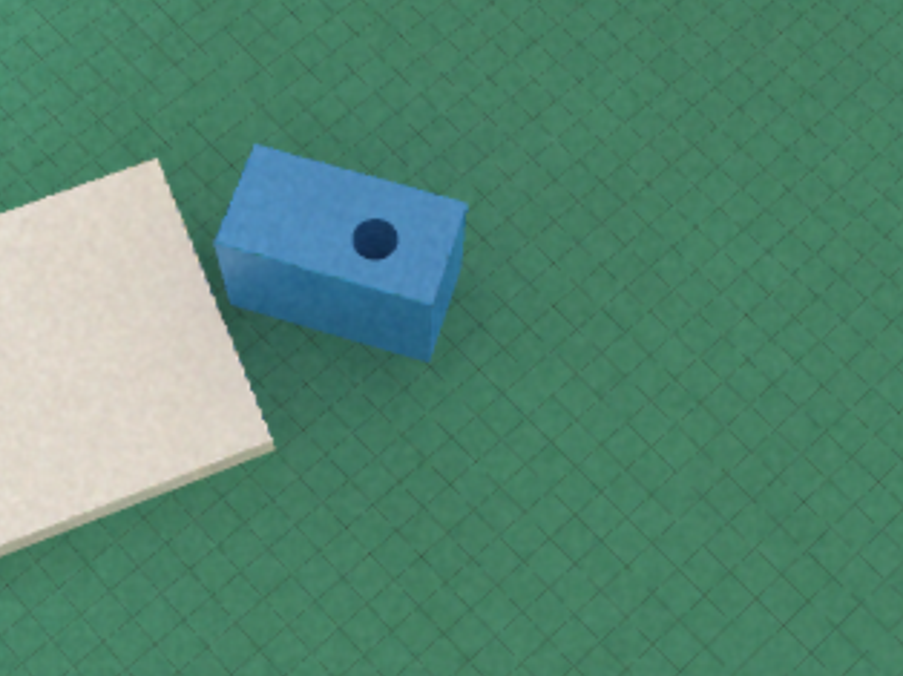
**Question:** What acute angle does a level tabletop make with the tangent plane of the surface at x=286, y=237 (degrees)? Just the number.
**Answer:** 0

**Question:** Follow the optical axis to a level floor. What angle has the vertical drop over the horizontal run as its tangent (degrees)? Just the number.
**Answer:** 66

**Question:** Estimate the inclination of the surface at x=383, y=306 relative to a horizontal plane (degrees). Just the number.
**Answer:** 89

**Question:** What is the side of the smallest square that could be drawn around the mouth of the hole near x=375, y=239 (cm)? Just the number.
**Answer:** 1.4

